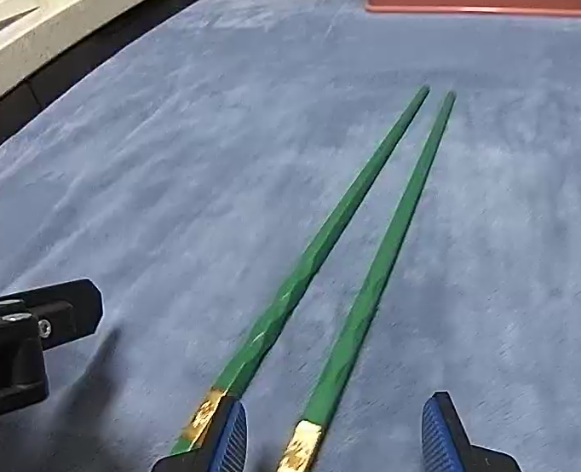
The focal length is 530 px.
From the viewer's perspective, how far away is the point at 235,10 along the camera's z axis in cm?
48.0

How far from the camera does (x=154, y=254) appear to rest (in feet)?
0.72

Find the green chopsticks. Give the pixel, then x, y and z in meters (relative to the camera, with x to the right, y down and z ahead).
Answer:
(384, 264), at (0.033, 0.010, 0.183)

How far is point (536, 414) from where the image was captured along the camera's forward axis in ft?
0.43

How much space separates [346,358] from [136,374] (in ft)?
0.24

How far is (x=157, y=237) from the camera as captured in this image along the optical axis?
0.23m

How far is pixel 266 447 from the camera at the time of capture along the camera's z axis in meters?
0.14

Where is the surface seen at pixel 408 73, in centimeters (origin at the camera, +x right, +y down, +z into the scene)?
(6.9, -9.8, 29.9)

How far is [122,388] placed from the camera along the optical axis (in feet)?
0.56

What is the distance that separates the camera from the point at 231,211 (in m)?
0.23

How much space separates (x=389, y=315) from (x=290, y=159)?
108mm

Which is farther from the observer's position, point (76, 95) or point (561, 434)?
point (76, 95)

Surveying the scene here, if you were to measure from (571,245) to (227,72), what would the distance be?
0.847ft

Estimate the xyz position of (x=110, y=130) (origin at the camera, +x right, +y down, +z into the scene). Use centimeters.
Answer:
(-11.8, -7.0, 32.7)

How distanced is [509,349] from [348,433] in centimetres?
5.6

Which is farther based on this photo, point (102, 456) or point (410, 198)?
point (410, 198)

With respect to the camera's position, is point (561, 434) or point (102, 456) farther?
point (102, 456)

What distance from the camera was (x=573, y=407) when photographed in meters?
0.13
